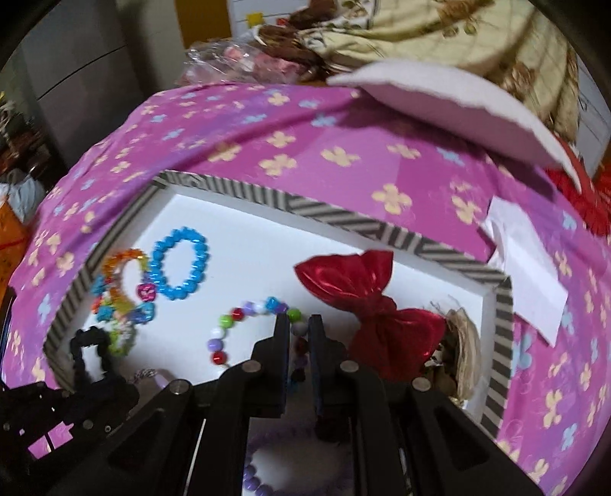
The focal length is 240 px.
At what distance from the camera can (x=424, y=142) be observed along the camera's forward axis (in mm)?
274

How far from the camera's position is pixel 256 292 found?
16.6cm

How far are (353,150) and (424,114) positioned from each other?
134 mm

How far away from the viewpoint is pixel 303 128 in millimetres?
297

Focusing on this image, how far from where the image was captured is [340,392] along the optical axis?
6.9cm

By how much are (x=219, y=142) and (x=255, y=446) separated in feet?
1.03

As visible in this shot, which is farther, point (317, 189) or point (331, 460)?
point (317, 189)

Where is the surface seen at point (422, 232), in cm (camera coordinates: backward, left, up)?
(-19.0, -11.6, 2.5)

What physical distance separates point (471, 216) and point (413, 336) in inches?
6.81

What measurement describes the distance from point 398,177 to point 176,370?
0.28 m

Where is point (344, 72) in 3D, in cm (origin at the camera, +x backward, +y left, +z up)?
(-48.6, -13.9, 52.8)

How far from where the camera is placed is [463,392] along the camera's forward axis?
0.09m

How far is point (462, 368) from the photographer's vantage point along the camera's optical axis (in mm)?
97

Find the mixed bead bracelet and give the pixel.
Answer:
(230, 321)

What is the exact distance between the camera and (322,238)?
18.5 cm

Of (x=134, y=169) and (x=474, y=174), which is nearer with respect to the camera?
(x=474, y=174)

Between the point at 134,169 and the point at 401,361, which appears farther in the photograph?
the point at 134,169

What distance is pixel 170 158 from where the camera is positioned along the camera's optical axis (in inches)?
9.80
